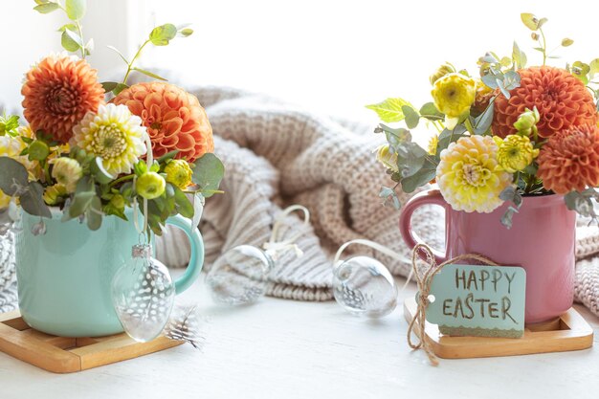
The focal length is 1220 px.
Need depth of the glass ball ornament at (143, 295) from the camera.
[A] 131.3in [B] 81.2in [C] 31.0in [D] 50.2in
C

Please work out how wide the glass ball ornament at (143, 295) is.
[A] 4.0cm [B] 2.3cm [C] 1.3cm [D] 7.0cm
A

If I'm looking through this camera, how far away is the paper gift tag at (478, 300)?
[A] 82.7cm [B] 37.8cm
A

